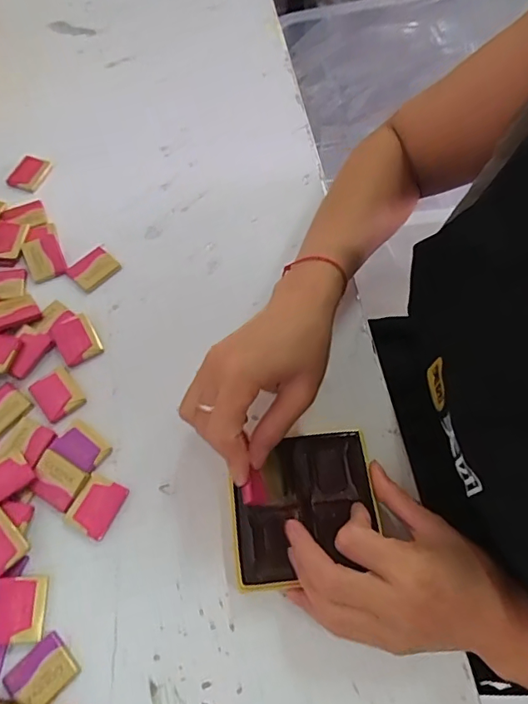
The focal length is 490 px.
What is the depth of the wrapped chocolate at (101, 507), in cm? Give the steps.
Opposite edges: (115, 482), (84, 534)
Actual size ≈ 4.4 cm
Size in the image = √((115 - 84)² + (534 - 482)²) = 61 px
Distance from the camera = focal length × actual size / size in the image = 490 × 4.4 / 61 = 35.3 cm
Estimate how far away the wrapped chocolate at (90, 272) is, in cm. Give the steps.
Opposite edges: (75, 283), (112, 255)
Actual size ≈ 4.2 cm
Size in the image = √((112 - 75)² + (283 - 255)²) = 46 px
Distance from the camera = focal length × actual size / size in the image = 490 × 4.2 / 46 = 44.7 cm
